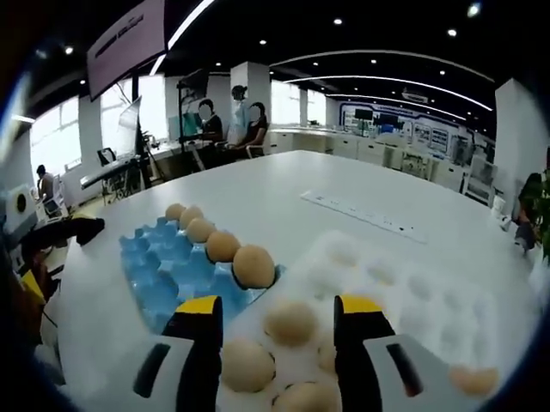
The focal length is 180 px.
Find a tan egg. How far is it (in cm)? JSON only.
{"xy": [253, 262], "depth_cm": 17.2}
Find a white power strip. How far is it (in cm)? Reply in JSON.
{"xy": [381, 221], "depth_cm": 33.3}
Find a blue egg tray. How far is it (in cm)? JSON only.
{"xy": [168, 270], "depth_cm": 16.5}
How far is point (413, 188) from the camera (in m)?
0.528
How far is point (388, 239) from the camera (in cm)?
27.6
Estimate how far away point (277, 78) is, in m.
4.847
